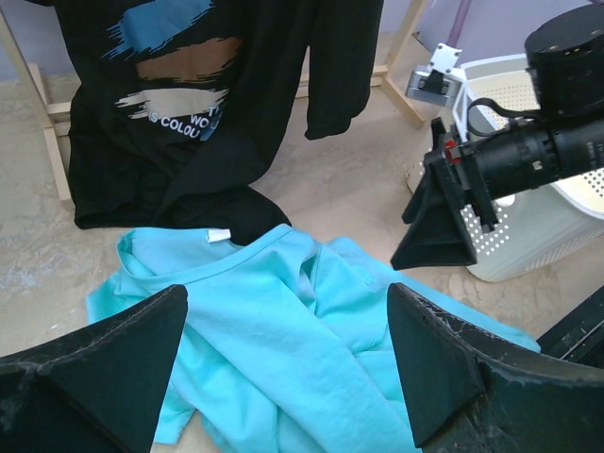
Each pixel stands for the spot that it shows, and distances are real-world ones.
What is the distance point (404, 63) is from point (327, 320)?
0.655 meters

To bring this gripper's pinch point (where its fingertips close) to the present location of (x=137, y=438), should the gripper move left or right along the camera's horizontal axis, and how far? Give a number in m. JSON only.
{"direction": "left", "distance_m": 0.040}

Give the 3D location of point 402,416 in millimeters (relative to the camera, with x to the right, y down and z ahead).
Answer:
(100, 195, 380)

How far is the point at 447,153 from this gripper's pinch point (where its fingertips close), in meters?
0.211

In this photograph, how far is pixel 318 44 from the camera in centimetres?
34.6

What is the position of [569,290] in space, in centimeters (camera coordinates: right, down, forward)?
(41.2, 9.5, 56.9)

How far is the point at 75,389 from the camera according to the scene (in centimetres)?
7.5

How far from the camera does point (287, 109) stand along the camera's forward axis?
42.0 cm

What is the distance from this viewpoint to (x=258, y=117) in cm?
43.8

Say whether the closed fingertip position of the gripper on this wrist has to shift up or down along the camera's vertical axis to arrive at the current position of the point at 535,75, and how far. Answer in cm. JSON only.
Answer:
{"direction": "up", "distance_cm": 13.4}

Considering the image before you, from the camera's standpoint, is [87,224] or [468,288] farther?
[468,288]

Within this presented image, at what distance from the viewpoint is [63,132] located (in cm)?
50.7

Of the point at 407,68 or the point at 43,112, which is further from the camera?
the point at 407,68

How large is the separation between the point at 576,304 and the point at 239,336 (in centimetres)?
51.8

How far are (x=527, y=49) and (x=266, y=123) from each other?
27.0 cm

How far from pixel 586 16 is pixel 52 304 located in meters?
0.535

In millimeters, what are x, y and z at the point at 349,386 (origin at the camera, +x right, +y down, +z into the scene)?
(42, 153, 357)

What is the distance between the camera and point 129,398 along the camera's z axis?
0.099 m

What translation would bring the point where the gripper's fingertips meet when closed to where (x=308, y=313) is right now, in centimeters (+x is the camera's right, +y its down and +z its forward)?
(1.0, 6.1, 22.7)

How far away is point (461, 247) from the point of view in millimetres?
310

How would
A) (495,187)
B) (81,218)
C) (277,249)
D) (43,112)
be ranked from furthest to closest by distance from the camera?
1. (43,112)
2. (81,218)
3. (277,249)
4. (495,187)

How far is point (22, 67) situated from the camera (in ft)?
1.365

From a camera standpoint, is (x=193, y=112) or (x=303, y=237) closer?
(x=303, y=237)

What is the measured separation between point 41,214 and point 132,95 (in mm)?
189

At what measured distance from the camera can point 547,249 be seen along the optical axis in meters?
0.443

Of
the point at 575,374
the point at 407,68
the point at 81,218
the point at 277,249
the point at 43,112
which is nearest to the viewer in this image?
the point at 575,374

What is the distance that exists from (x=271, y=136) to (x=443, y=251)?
24.1cm
